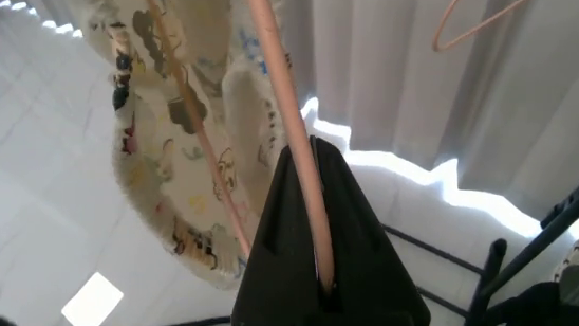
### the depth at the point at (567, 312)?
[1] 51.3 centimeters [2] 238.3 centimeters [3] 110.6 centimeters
1

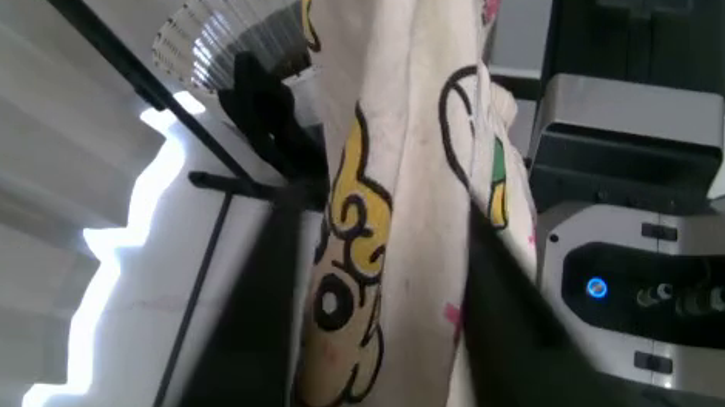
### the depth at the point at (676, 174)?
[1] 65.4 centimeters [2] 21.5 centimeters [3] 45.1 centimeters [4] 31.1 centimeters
3

